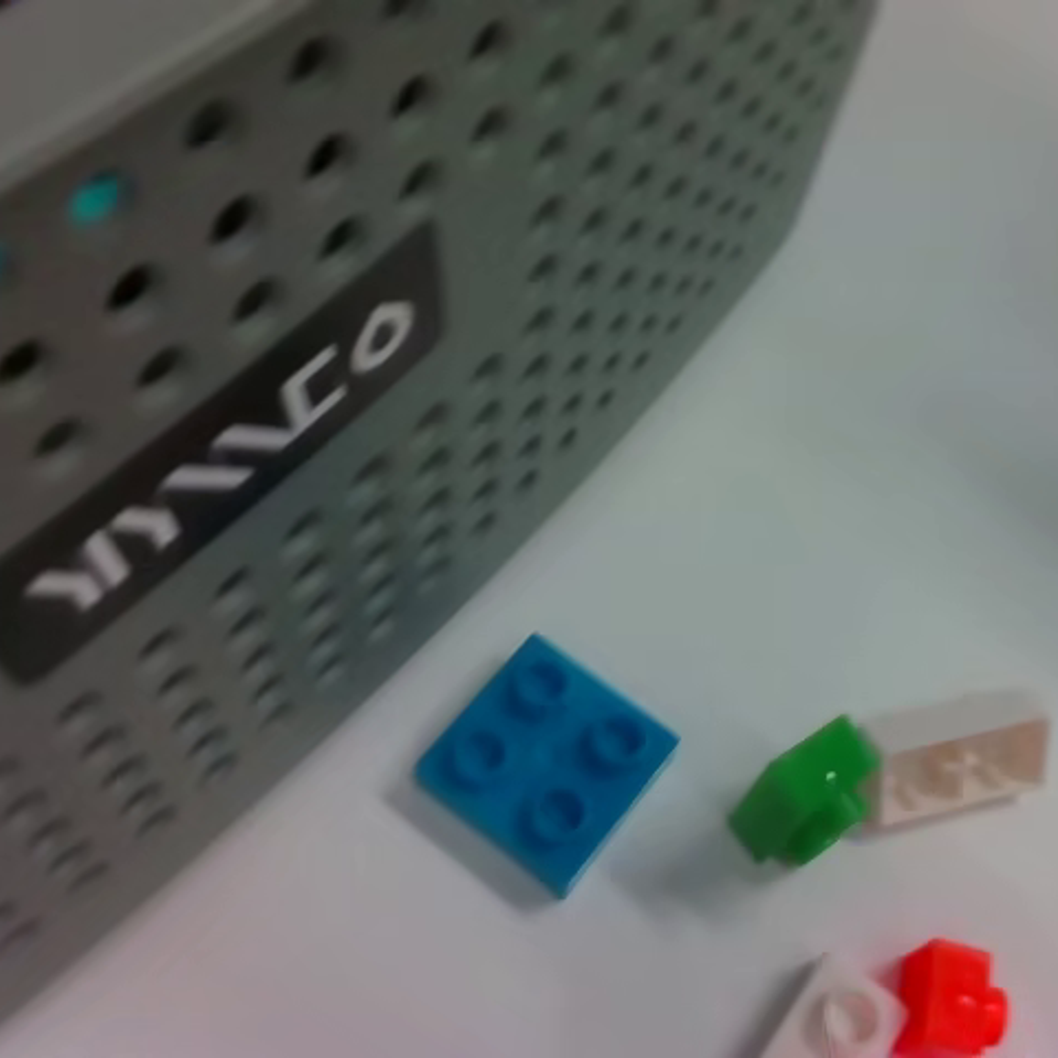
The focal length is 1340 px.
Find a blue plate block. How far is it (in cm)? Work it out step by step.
Location: (545, 761)
Edge pixels: (483, 839), (603, 681)
Span in pixels = sqrt((603 - 483)^2 + (839 - 681)^2) = 198 px
Physical span ≈ 3.2 cm
Depth = focal length * physical span / span in pixels = 1340 * 3.2 / 198 = 21.7 cm
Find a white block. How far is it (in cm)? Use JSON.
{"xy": [962, 757], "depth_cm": 22.7}
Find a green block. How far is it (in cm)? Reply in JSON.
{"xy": [807, 790], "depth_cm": 19.9}
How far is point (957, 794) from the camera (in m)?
0.23
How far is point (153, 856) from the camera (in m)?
0.18
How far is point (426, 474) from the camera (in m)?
0.17
